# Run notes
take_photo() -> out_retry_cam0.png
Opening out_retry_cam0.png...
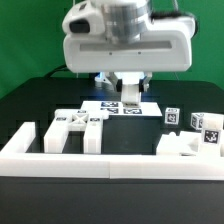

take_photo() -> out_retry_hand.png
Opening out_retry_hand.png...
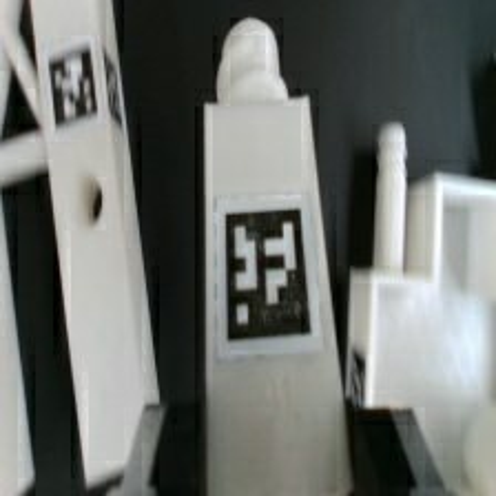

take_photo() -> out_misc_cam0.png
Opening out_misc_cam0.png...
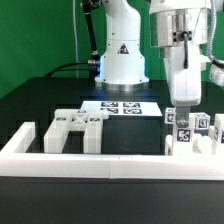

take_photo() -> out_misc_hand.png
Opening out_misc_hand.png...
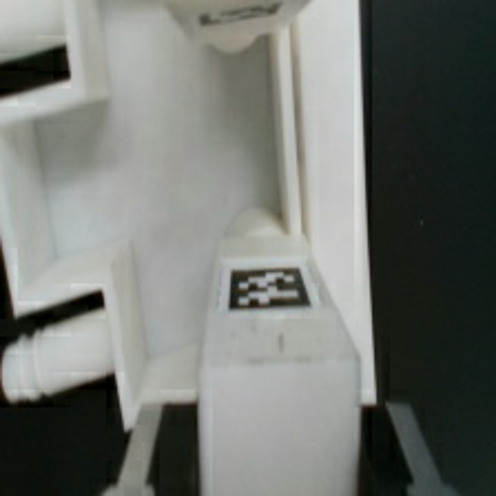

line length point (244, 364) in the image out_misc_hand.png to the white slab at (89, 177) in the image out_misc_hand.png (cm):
11
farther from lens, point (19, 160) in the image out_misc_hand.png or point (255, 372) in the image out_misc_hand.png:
point (19, 160) in the image out_misc_hand.png
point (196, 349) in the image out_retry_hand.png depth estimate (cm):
20
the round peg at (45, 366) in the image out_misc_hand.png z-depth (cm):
13
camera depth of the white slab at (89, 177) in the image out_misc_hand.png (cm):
14
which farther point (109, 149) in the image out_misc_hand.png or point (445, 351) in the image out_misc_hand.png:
point (445, 351) in the image out_misc_hand.png
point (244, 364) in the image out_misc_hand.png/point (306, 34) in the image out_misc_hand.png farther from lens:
point (306, 34) in the image out_misc_hand.png
